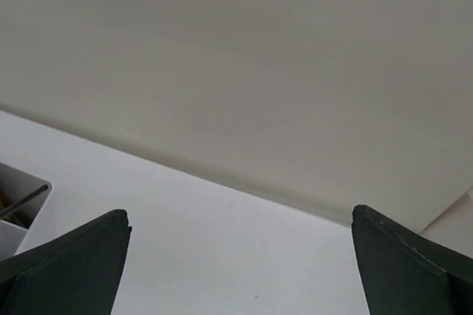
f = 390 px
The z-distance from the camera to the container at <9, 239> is thirty-nine centimetres.
